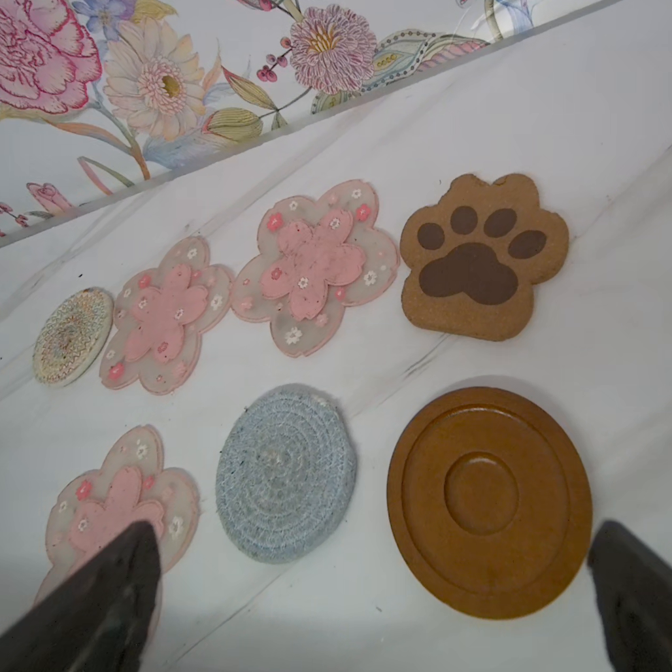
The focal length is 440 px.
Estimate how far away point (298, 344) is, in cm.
34.2
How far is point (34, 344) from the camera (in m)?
0.484
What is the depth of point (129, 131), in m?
0.524
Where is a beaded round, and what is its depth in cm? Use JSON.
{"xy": [78, 327], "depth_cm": 46.1}
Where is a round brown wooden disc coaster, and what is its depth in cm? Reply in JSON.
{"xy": [487, 487], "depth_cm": 24.2}
